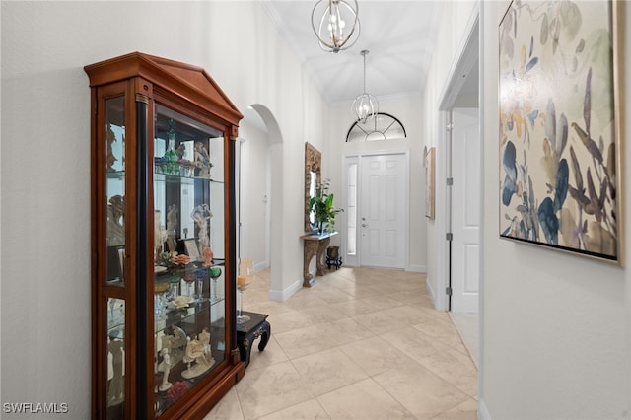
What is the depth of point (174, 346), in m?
1.634
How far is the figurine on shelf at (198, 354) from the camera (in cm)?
176.0
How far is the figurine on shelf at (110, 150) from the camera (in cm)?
136.2
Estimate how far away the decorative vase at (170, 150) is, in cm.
162.0
